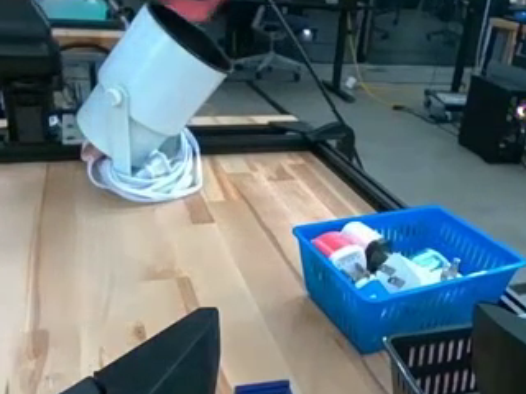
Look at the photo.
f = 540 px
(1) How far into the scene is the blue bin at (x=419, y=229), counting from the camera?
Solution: 0.487 m
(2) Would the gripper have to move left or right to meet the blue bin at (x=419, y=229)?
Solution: Right
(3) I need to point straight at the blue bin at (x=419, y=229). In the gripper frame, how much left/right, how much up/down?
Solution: Right by 0.091 m; down by 0.099 m
